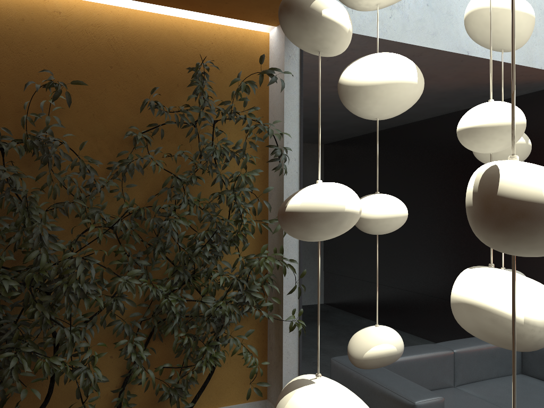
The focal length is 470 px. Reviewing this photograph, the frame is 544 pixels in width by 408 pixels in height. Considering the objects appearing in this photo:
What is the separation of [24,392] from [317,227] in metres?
2.51

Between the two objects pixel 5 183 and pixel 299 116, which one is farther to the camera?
pixel 299 116

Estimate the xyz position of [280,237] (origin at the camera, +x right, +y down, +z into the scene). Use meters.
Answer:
(0.06, 0.22, 3.16)

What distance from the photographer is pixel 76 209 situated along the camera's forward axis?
2.31 m

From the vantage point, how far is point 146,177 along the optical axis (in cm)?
300

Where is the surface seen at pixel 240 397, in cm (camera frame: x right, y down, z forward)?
(-21, 133, 324)

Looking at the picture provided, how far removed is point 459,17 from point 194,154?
247 centimetres

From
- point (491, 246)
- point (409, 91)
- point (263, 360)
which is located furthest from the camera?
point (263, 360)

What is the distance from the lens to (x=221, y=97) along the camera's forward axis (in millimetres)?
3213

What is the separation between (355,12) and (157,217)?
6.56 ft

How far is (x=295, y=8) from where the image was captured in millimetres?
461

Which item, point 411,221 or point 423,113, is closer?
point 423,113

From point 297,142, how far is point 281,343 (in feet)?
4.41

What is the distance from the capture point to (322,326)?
7068 mm

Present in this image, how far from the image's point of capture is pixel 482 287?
503 millimetres

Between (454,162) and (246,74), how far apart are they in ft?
12.0

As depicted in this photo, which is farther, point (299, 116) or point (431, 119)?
point (431, 119)

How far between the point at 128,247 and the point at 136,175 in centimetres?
46

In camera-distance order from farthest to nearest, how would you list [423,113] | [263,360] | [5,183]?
[423,113], [263,360], [5,183]

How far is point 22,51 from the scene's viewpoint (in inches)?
107

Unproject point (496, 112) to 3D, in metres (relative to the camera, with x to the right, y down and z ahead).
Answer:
(0.25, -0.10, 0.51)

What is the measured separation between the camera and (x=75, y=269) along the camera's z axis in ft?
7.75

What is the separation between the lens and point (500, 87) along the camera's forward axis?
481cm
